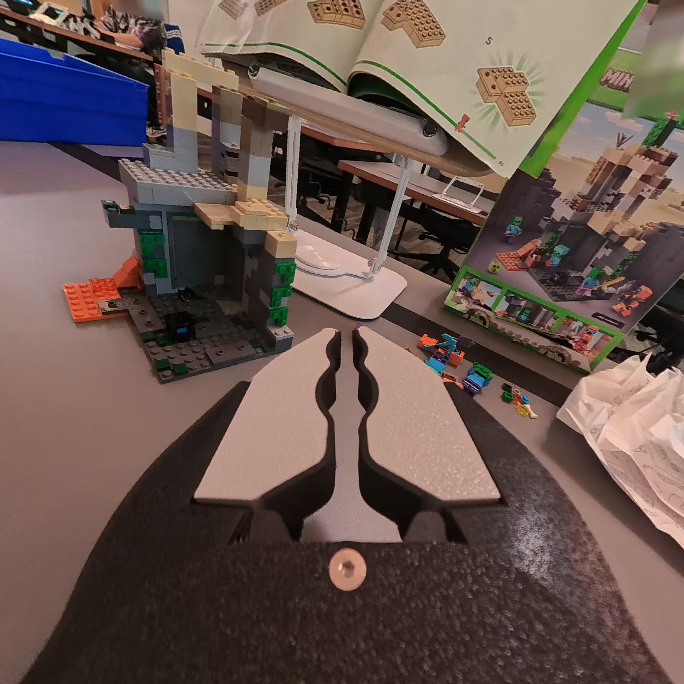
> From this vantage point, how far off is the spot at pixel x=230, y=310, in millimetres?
271 millimetres
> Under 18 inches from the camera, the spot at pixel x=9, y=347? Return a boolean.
True
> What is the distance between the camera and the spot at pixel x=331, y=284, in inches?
14 inches
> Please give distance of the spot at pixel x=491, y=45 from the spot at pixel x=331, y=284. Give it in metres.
0.24 metres
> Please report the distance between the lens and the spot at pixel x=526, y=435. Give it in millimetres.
251 millimetres
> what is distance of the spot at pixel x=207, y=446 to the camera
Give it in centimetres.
7 centimetres
